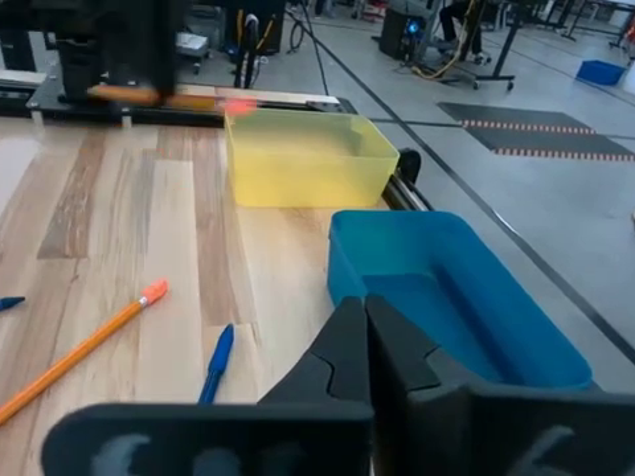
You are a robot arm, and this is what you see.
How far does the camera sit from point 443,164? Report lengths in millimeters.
2764mm
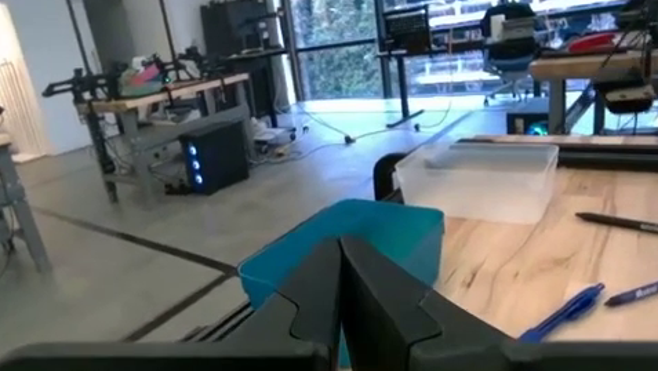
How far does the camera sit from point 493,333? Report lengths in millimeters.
63mm
